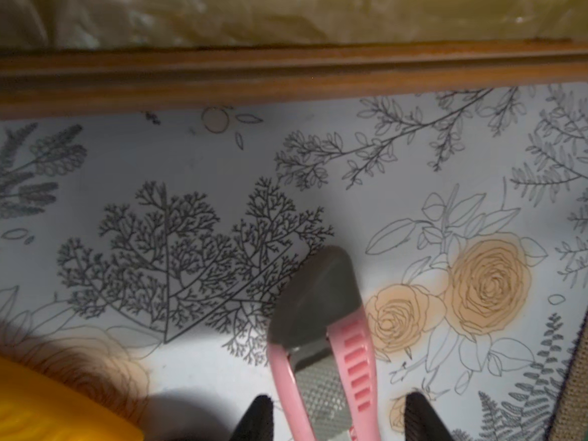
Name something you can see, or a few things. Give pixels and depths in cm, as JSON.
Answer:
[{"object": "pink art knife", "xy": [326, 371], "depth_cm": 10.7}]

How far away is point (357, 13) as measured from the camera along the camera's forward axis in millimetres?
66

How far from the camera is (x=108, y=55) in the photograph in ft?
0.232

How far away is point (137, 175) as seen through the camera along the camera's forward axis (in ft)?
0.342

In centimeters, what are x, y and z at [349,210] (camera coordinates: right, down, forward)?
(2.0, -0.3, 11.5)

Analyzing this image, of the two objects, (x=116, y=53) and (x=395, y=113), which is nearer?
(x=116, y=53)

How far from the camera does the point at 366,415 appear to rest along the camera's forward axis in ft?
0.379

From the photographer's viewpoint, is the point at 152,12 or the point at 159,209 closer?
the point at 152,12

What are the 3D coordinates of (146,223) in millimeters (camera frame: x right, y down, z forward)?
(-43, 1, 107)

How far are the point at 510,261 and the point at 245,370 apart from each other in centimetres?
10.9

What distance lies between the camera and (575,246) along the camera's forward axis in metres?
0.131

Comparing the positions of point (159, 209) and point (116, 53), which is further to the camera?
point (159, 209)

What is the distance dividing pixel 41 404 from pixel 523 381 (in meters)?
0.175

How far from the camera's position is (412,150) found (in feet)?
0.372

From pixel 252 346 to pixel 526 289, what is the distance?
112 mm

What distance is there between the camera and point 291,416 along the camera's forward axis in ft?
0.365

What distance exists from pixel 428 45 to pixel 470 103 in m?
0.048

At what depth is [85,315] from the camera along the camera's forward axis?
110 millimetres
